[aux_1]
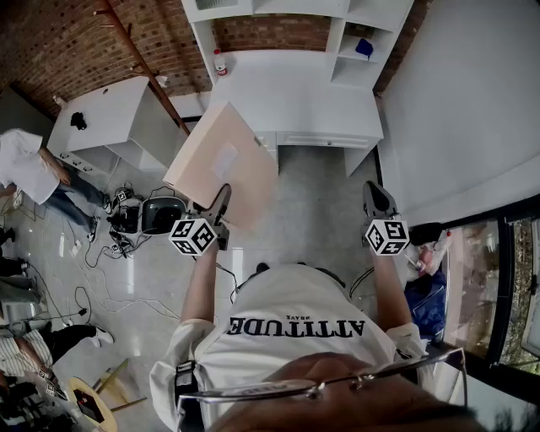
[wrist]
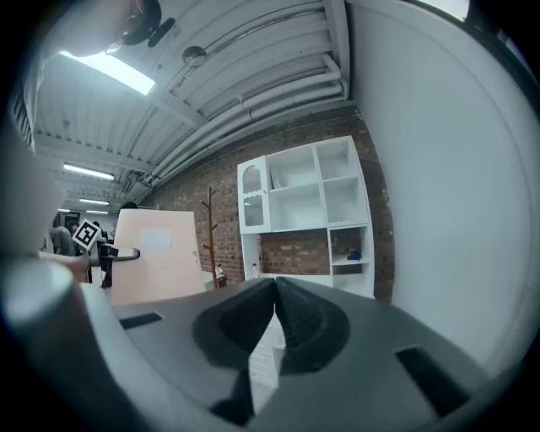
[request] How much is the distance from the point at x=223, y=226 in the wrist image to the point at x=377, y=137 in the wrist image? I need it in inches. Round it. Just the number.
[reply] 77
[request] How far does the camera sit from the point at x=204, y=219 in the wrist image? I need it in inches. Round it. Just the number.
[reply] 69
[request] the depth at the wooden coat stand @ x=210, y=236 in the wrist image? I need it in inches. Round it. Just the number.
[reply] 43
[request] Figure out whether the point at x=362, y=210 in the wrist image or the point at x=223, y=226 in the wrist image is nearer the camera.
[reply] point at x=362, y=210 in the wrist image
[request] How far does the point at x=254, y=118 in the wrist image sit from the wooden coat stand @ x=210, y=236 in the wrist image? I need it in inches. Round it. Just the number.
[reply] 53
